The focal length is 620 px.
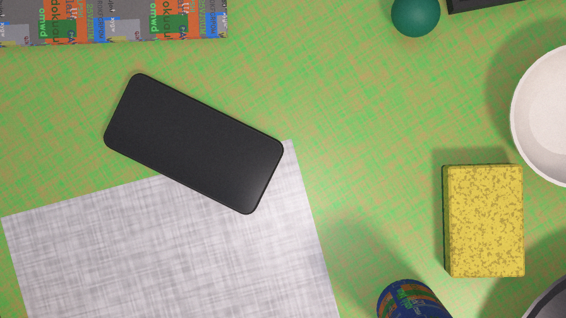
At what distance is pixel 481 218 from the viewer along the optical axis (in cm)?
50.2

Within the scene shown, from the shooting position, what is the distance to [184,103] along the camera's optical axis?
20.99 inches

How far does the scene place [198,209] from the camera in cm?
54.4

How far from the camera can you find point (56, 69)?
1.793 feet

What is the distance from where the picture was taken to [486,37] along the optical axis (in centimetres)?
52.7

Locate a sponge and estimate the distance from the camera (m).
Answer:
(483,220), 0.502 m

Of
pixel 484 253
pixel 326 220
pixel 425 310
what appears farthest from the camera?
pixel 326 220

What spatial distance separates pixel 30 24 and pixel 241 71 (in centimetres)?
18.5

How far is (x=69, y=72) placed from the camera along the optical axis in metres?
0.546

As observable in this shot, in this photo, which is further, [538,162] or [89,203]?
[89,203]

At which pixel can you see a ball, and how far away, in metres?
[415,16], 0.491 metres

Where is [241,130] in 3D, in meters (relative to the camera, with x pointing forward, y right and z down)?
(0.532, -0.035, -0.025)

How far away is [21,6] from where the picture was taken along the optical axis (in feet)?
1.756

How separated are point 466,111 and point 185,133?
0.240 meters

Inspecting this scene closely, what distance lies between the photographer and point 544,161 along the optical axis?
51.5cm

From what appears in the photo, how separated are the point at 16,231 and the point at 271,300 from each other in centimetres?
23.4

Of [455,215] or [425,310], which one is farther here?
[455,215]

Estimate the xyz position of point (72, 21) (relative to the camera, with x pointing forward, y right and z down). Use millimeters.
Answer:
(533, -180, -118)

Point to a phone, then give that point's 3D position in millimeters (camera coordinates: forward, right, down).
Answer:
[193, 144], at (534, -77, -13)

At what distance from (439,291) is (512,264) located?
2.65 inches
